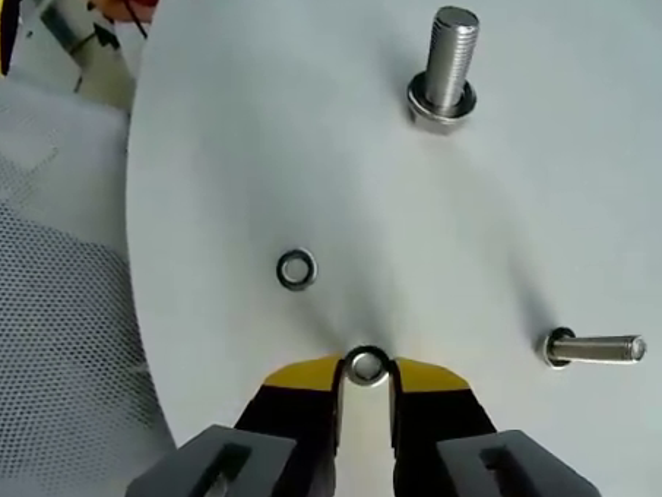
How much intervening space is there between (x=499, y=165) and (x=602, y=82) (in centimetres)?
14.7

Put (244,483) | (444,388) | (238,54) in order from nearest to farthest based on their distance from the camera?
(244,483)
(444,388)
(238,54)

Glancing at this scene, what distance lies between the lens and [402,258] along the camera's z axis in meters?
0.137

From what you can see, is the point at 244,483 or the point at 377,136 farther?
the point at 377,136

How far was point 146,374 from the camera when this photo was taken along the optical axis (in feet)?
0.501

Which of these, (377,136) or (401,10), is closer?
(377,136)

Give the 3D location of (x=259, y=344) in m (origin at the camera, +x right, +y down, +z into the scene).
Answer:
(-0.033, 0.045, 0.137)

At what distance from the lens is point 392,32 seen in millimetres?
177

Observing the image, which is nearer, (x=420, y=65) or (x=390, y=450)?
(x=390, y=450)

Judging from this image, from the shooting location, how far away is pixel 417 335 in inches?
4.99

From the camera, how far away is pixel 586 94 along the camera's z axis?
14.2 cm

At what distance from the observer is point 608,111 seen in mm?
136

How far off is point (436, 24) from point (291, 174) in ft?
0.332

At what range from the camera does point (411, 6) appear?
7.25 inches

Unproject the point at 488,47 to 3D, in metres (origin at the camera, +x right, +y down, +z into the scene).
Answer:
(0.109, -0.140, 0.163)

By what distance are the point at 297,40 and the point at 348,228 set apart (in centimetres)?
15.2

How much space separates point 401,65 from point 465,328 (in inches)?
6.20

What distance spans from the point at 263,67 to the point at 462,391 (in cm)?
21.4

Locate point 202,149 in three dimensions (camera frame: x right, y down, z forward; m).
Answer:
(-0.080, -0.059, 0.173)

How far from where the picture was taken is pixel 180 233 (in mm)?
160

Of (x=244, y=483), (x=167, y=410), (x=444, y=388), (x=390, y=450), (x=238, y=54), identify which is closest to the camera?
(x=244, y=483)

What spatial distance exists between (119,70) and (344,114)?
157.4 centimetres

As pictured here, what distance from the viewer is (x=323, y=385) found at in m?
0.086
